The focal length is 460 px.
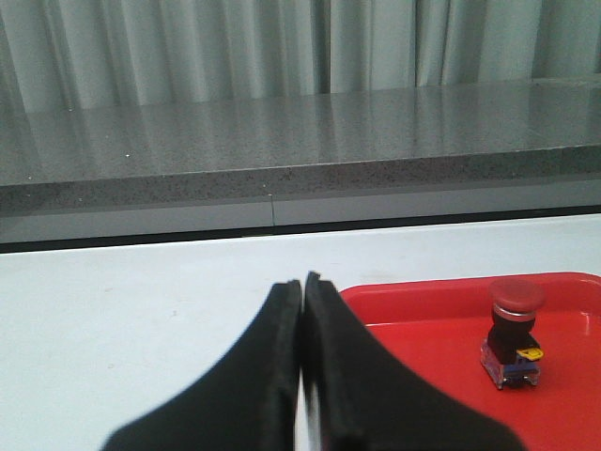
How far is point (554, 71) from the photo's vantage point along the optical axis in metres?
1.113

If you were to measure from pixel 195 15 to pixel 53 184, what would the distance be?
552 millimetres

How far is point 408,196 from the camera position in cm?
62.6

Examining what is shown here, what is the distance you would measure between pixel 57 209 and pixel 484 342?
0.551 m

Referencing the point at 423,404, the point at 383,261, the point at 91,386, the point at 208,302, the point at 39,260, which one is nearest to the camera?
the point at 423,404

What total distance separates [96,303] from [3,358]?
0.099 m

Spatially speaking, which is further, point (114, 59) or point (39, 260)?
point (114, 59)

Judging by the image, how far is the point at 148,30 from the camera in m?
1.039

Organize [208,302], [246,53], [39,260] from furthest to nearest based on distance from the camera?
[246,53], [39,260], [208,302]

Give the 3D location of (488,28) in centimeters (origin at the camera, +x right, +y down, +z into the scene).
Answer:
(43.1, -40.4, 106.7)

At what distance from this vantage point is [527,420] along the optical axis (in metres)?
0.324

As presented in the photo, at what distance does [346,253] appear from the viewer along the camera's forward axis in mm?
576

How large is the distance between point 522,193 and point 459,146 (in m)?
0.104

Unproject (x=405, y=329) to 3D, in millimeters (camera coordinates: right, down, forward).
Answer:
(95, 114, 424)

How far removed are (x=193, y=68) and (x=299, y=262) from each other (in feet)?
2.174

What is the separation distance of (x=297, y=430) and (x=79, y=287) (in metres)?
0.368

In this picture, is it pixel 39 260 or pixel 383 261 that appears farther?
pixel 39 260

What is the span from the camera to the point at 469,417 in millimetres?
61

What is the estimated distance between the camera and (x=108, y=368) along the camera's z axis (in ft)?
1.341

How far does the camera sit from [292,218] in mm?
642

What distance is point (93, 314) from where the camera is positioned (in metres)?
0.488

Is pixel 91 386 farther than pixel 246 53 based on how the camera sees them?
No

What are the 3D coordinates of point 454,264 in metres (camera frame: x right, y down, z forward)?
(0.175, 0.069, 0.531)
